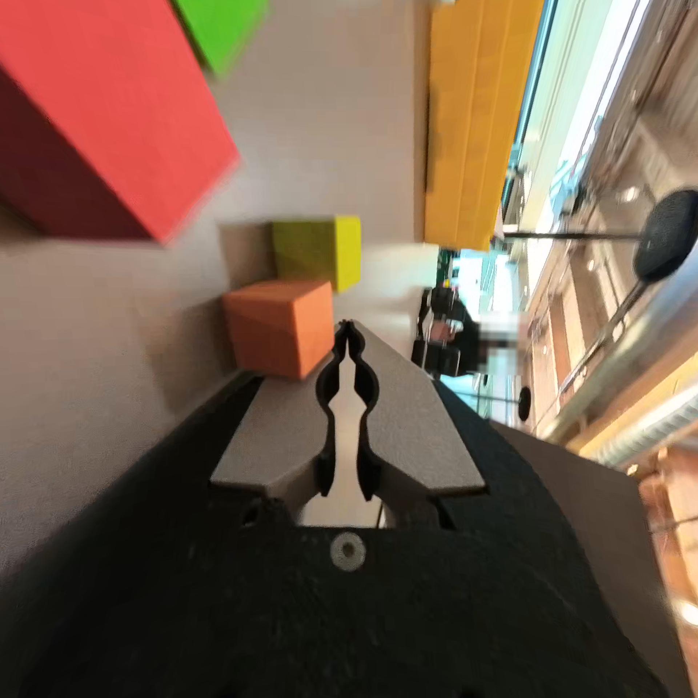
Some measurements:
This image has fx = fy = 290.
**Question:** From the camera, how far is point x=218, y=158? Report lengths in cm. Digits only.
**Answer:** 4.9

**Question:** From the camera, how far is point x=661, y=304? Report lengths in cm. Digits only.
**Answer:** 230.8

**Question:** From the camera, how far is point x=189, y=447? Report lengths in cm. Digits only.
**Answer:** 7.2

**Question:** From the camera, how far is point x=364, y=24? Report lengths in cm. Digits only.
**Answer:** 15.1

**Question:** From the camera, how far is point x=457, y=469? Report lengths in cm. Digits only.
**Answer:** 6.8

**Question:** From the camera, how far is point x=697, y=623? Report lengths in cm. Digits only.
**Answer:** 249.2

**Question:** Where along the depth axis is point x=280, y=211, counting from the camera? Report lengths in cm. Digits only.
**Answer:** 10.6

